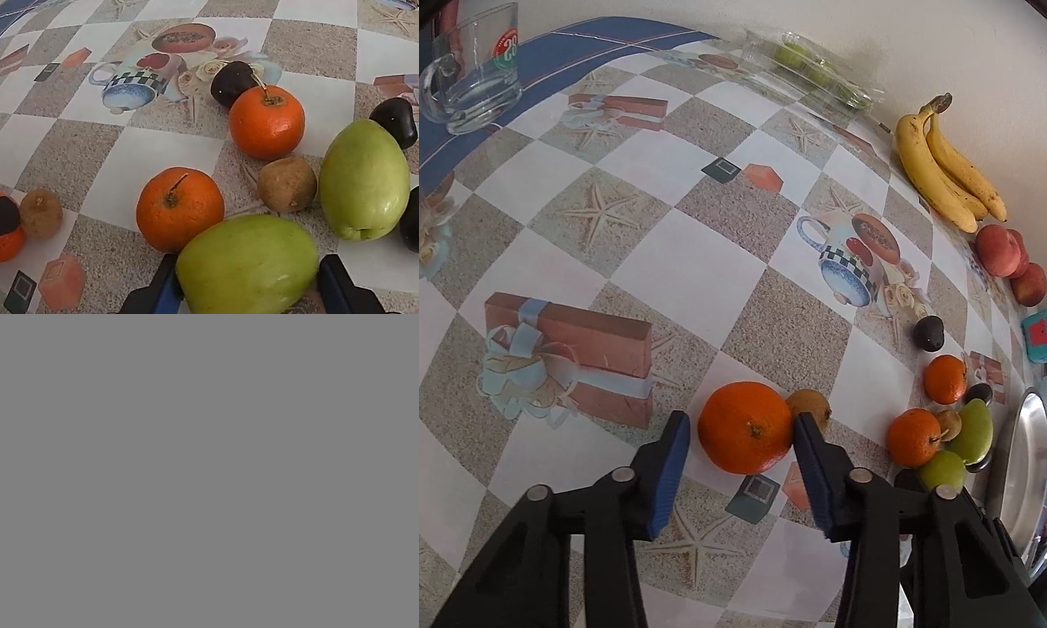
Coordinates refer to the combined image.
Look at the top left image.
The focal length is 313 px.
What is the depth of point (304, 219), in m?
0.139
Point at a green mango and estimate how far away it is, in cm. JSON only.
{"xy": [248, 270], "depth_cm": 9.5}
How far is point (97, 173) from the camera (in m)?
0.164
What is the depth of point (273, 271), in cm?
9.6
